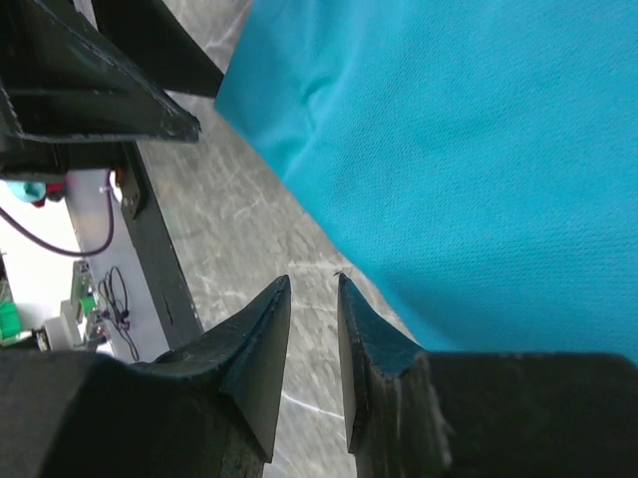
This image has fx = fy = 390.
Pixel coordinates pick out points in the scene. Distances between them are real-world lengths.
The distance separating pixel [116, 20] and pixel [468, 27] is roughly 19.6 cm.
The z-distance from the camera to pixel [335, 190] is 18.0 cm.
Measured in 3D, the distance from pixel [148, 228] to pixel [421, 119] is 42.9 cm.
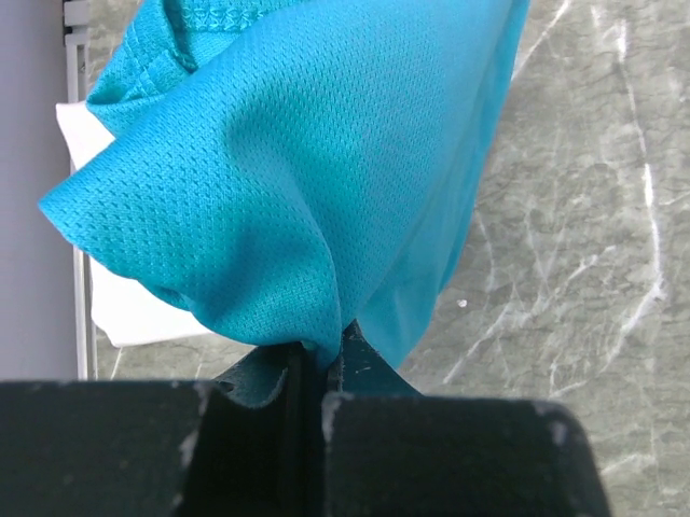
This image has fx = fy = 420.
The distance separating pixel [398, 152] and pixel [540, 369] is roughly 28.4 cm.
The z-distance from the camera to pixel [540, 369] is 33.1 cm.
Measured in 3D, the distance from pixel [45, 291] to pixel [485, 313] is 38.3 cm.
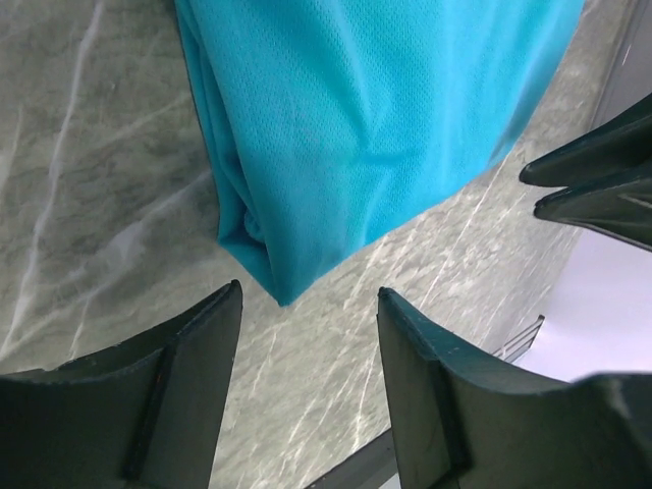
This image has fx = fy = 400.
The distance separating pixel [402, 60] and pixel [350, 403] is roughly 27.5 cm.
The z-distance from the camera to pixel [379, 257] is 26.1 cm.
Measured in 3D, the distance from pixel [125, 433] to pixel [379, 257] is 20.8 cm.
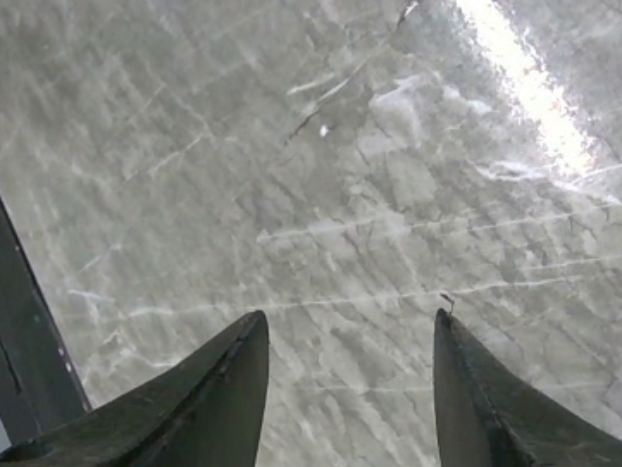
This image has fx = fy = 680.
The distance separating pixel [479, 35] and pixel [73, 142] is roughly 25.2 cm.
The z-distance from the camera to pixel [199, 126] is 30.4 cm.
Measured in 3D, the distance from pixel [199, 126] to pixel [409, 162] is 11.3 cm.
